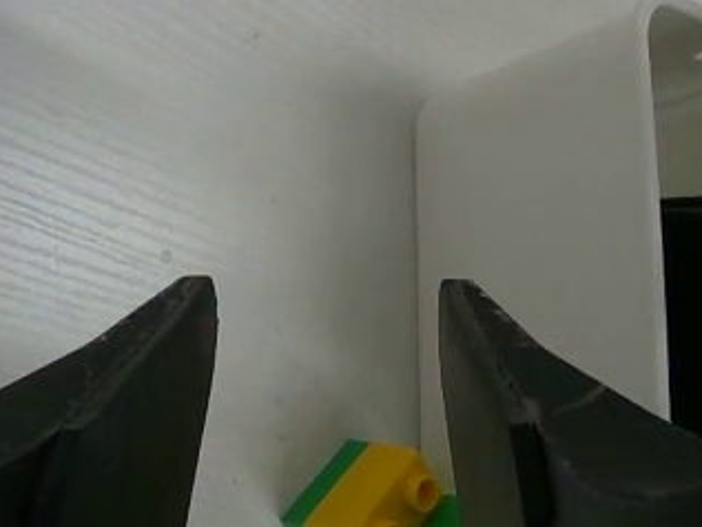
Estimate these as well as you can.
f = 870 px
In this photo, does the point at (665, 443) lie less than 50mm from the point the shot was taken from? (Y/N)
N
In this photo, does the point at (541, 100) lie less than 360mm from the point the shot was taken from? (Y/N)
Y
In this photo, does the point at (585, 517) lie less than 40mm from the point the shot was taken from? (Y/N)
N
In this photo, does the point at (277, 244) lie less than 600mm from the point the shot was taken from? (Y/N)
Y
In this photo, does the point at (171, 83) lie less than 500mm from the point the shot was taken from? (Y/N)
Y
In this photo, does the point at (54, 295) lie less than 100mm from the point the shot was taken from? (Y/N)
N
